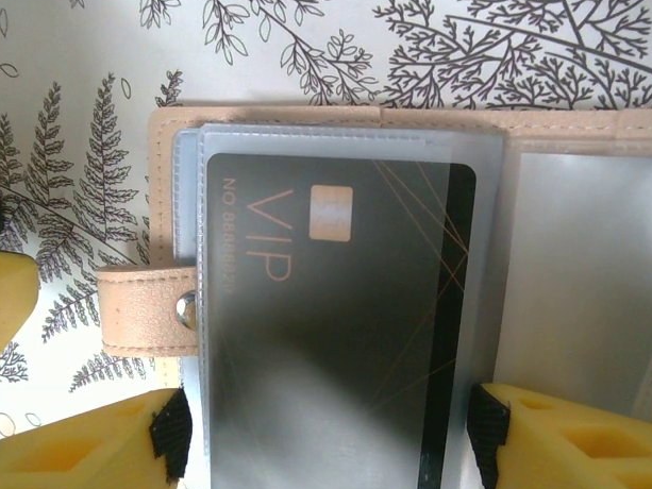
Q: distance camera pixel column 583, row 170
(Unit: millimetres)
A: Around 79 millimetres
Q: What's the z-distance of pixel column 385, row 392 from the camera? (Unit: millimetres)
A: Around 84 millimetres
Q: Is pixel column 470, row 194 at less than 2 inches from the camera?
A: No
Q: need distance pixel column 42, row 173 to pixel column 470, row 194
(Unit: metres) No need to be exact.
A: Around 0.12 metres
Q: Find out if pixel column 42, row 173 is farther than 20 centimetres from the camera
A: No
